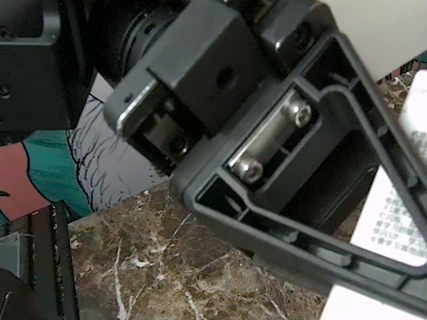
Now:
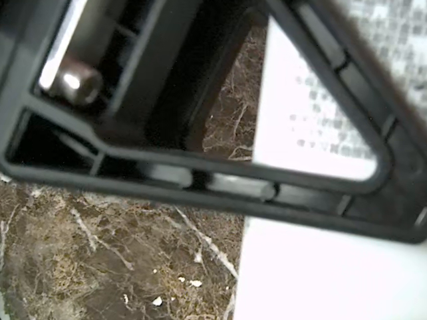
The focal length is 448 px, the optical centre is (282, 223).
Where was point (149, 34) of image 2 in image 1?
moved
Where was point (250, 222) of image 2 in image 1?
moved
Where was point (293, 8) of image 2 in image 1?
moved
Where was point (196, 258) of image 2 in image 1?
out of view
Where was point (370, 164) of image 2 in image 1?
moved
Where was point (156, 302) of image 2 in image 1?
out of view
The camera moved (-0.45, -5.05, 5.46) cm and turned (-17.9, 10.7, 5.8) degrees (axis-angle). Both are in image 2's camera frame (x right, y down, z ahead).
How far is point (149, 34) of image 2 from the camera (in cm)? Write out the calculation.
Match in image 1: it moved, so can't triangulate
Depth by eye: about 8.0 cm
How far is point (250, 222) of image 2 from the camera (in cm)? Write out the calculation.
Match in image 1: it moved, so can't triangulate
Depth by eye: about 9.6 cm
